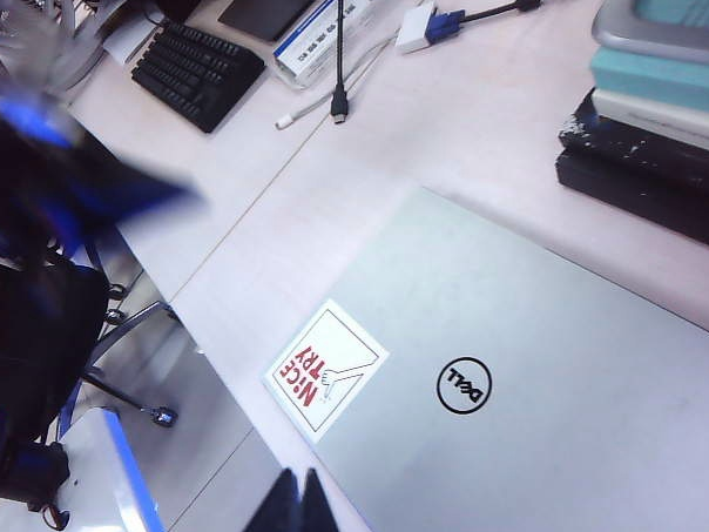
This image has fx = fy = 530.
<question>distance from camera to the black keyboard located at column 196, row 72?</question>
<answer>0.836 m</answer>
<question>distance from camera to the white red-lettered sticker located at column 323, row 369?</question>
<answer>0.453 m</answer>
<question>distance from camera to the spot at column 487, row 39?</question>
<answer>0.561 m</answer>
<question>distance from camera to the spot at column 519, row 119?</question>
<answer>0.485 m</answer>
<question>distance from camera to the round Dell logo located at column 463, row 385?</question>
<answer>0.377 m</answer>
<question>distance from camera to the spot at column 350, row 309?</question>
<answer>0.466 m</answer>
